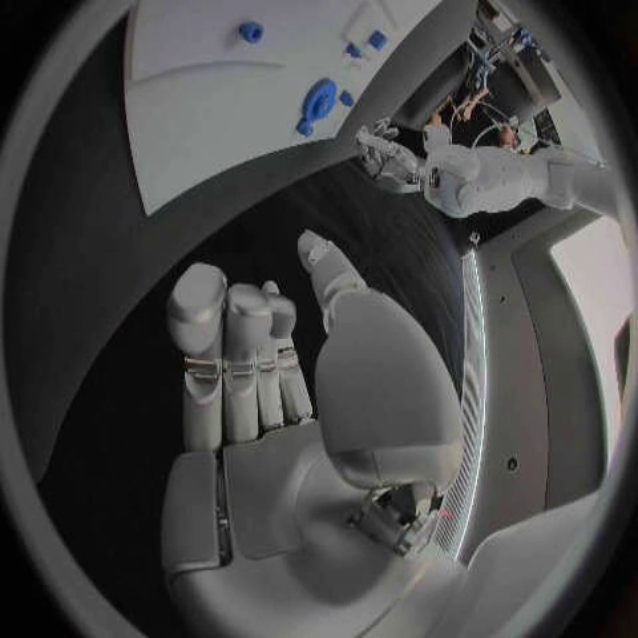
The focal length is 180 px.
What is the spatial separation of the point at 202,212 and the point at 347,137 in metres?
0.43

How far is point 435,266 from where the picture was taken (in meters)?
1.52

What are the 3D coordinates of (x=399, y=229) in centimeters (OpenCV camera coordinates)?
(70.5, -59.1, 131.0)

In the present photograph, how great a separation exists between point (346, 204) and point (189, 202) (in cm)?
106.2

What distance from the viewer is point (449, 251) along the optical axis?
1.93m

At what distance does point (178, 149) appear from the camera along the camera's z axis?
10.5 cm

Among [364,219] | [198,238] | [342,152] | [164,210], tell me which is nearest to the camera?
[164,210]

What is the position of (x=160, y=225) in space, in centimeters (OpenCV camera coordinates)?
(-18.2, -8.9, 15.5)

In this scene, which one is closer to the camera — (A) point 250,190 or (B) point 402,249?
(A) point 250,190

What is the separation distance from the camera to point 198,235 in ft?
0.78

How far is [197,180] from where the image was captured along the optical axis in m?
0.15

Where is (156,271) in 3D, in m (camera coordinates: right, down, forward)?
(-0.224, -0.053, 0.193)

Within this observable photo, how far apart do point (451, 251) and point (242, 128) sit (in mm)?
2727

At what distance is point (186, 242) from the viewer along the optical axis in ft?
0.73

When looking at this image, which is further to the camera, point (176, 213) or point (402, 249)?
point (402, 249)

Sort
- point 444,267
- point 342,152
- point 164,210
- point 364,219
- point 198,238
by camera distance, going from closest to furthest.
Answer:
1. point 164,210
2. point 198,238
3. point 342,152
4. point 364,219
5. point 444,267

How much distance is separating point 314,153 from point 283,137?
0.553 ft

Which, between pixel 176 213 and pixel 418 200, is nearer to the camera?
pixel 176 213

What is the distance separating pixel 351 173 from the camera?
1.19m

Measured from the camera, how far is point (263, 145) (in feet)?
0.65

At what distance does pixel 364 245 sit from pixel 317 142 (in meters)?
0.79

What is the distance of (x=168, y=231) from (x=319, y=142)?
33.7 centimetres

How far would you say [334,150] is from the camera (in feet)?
1.37
